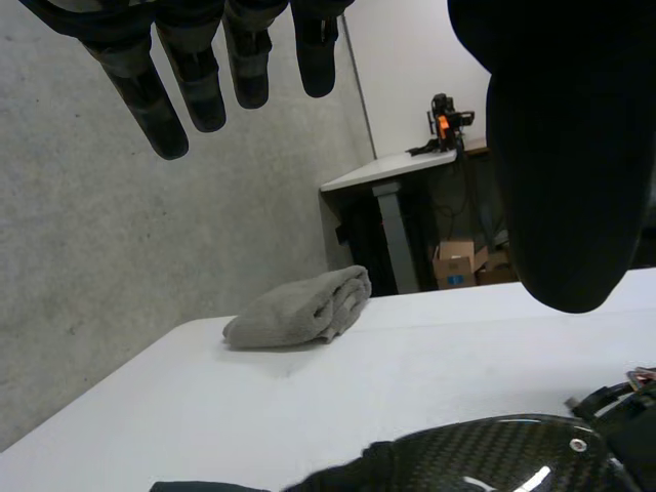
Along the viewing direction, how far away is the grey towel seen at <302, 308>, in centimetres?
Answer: 59.6
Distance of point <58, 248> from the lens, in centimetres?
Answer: 68.0
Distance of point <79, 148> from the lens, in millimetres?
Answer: 745
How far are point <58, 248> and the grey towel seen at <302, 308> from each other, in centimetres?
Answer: 43.9
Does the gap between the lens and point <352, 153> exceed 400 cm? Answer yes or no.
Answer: No
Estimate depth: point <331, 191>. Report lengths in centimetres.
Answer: 193.5
